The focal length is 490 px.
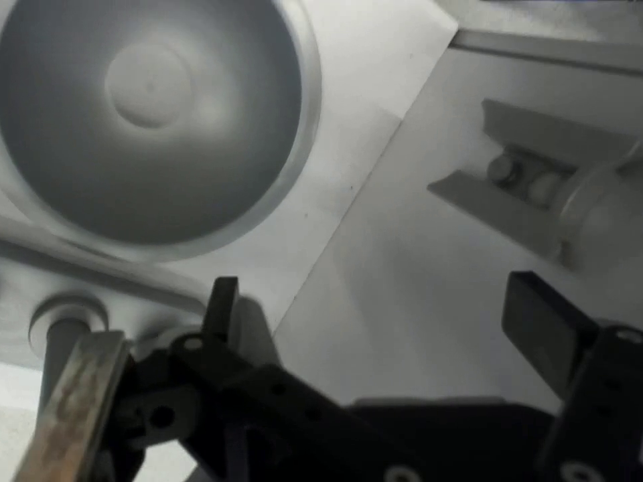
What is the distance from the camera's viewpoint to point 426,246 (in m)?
0.233

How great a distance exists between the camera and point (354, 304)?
0.265 meters

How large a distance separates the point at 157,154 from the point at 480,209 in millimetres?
167

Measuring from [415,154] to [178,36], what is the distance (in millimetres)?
137

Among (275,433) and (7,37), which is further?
(7,37)

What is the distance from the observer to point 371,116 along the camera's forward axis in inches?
11.34

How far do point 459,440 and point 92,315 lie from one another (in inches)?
8.69

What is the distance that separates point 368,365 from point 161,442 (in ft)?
0.453

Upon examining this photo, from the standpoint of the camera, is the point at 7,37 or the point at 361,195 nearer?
the point at 7,37

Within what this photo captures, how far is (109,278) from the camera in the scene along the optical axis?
0.869 ft

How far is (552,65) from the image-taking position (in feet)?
0.696

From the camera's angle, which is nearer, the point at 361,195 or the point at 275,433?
the point at 275,433

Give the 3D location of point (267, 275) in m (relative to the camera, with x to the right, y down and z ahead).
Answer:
(-0.034, 0.022, 0.310)

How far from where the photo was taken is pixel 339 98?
0.278 metres

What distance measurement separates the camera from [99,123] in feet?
0.804

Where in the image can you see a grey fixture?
(561, 187)

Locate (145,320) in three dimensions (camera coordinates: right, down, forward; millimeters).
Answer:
(-100, 45, 273)

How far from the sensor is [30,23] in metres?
0.209
